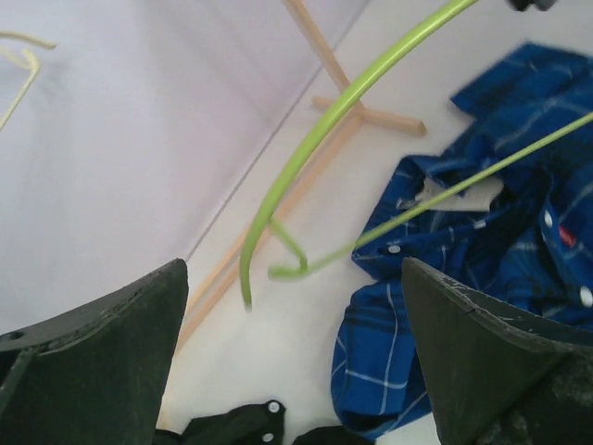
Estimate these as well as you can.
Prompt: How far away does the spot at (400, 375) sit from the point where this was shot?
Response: 31.4 centimeters

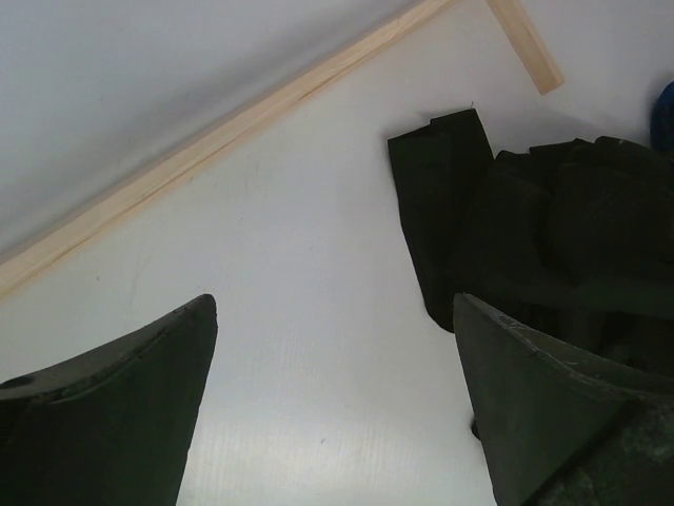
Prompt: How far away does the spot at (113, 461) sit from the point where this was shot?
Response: 8.1 centimeters

